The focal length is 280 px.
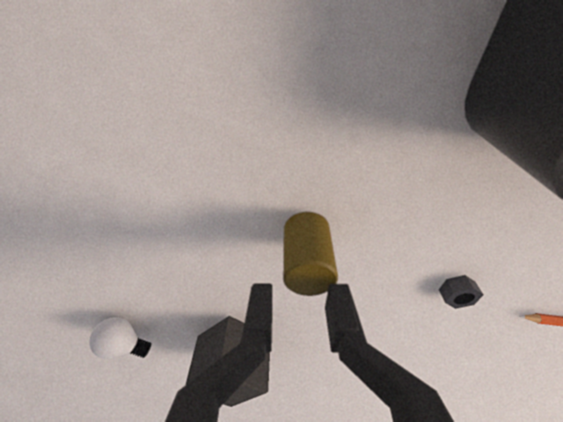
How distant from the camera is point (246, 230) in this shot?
15.4 centimetres

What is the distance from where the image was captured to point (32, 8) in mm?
93

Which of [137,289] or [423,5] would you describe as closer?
[423,5]

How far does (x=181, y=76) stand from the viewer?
10.5 cm

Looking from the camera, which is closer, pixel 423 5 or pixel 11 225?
pixel 423 5

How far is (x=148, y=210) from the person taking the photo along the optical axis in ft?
0.480

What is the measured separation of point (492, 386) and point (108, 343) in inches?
13.87

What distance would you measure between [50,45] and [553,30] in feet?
0.510

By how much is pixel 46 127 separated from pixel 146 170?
0.042 m

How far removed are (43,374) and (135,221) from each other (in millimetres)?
261

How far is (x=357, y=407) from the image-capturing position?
327 mm

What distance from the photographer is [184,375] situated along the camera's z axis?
27.8 cm

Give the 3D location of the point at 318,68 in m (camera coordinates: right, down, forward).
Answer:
(0.013, -0.052, 0.103)

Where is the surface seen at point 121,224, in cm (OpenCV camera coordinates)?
(-8.7, 0.7, 15.3)

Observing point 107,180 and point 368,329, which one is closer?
point 107,180

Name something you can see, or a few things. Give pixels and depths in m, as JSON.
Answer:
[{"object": "bulb", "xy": [117, 339], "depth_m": 0.194}, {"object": "block", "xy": [218, 346], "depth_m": 0.193}, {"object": "nut", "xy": [459, 287], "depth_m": 0.170}, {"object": "cylinder", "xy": [308, 254], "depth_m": 0.121}]

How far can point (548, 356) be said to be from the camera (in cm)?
24.1

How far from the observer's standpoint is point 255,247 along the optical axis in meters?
0.162
